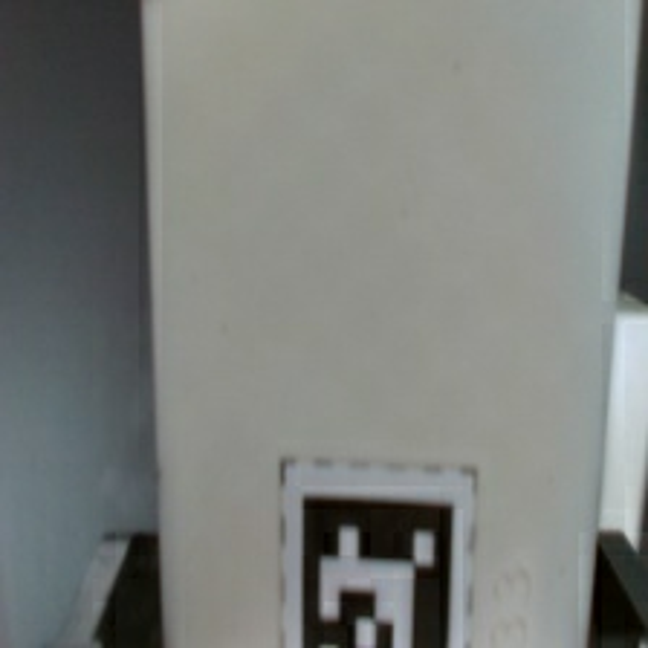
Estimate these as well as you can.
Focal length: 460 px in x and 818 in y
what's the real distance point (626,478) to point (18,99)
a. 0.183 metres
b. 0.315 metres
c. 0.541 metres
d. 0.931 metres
b
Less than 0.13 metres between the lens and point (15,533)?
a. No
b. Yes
a
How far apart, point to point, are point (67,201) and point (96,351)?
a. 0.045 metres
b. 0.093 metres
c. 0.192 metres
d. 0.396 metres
a
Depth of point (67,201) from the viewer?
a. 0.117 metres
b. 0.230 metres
b
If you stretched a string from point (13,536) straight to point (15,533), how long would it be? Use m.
0.002 metres
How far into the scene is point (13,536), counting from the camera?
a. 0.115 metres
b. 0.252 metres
b
